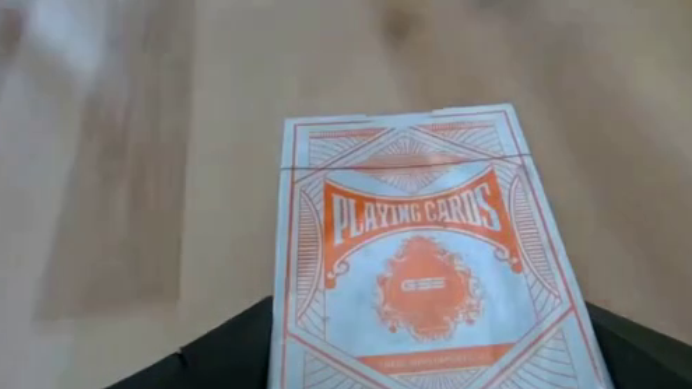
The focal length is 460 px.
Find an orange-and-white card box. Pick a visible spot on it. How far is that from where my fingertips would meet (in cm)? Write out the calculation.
Where the fingertips would meet: at (432, 316), depth ≈ 10.9 cm
Orange-and-white card box: at (438, 364), depth ≈ 8.2 cm
Ahead = object depth - fingertip depth = 8.2 - 10.9 = -2.7 cm
Right of the fingertips ≈ -0.2 cm
Down from the fingertips ≈ 0.4 cm
Total distance = √(ahead² + right² + down²) = √((-2.7)² + (-0.2)² + 0.4²) = 2.7 cm
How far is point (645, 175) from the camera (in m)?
0.15
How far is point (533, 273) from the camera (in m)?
0.09
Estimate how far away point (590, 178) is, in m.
0.15
